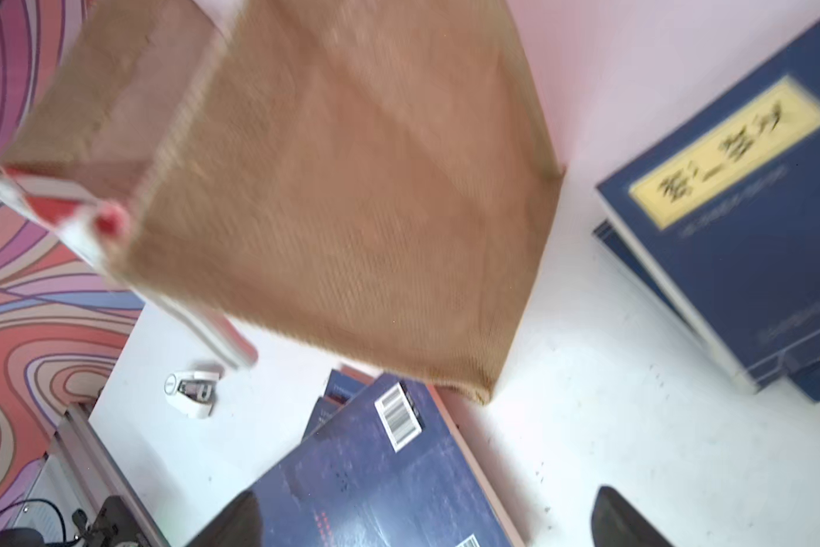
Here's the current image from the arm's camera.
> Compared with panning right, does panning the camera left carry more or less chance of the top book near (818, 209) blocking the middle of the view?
less
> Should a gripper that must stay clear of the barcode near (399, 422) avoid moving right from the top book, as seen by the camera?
no
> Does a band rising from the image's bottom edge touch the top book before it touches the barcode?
no
